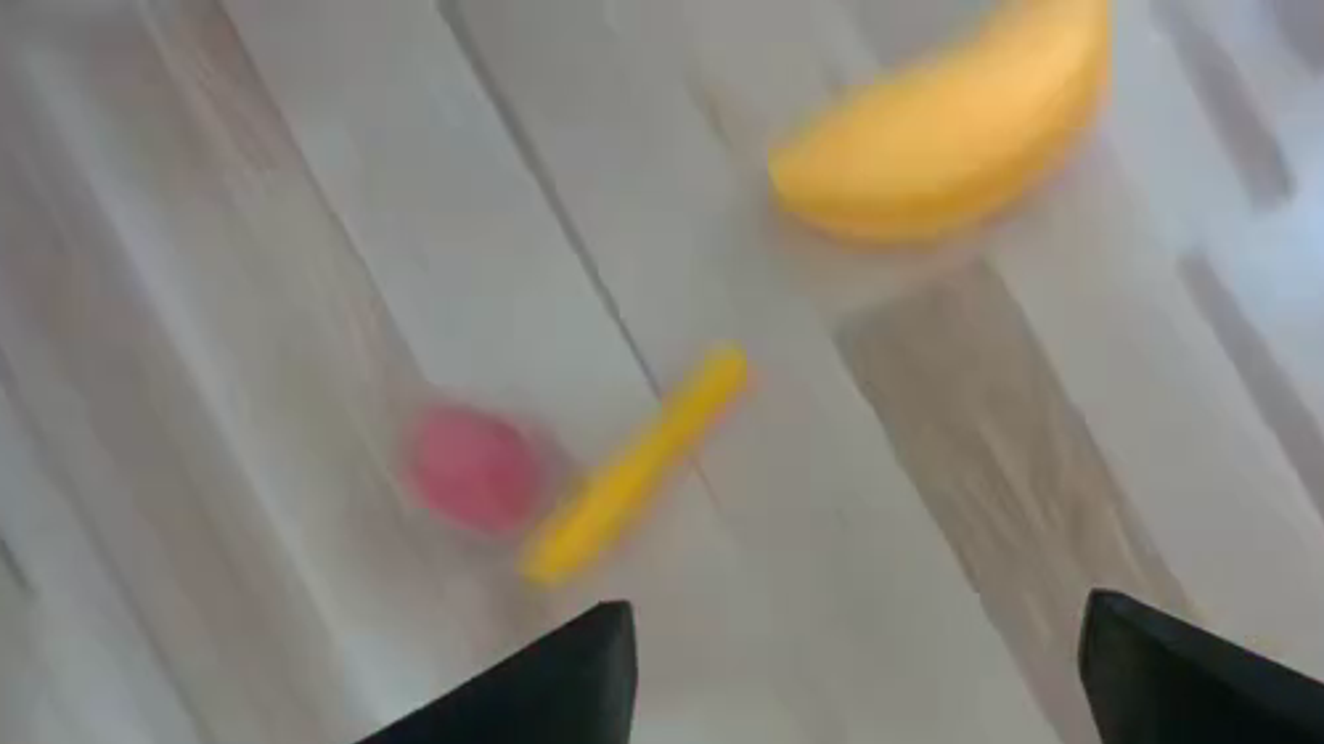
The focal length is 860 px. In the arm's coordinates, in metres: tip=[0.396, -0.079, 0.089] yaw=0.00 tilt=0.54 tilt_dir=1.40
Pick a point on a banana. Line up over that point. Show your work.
Banana: pixel (936, 144)
Where the gripper would land: (784, 638)
Offset right in the image ≈ 0.030 m
Offset up in the image ≈ 0.104 m
Image right, in the arm's axes = (cos(yaw), sin(yaw)) = (cos(0.00), sin(0.00)) = (1.000, 0.000)
Image up, in the arm's axes = (-sin(yaw), cos(yaw)) = (0.000, 1.000)
Move = offset right × image right + offset up × image up = 0.030 × (1.000, 0.000) + 0.104 × (0.000, 1.000) = (0.030, 0.104) m
Goal = tip + move = (0.396, -0.079) + (0.030, 0.104) = (0.426, 0.025) m
Length of the move = √(0.030² + 0.104²) = 0.108 m
Lined up before the move (within 0.02 m)? 0.108 ≥ 0.02, so no
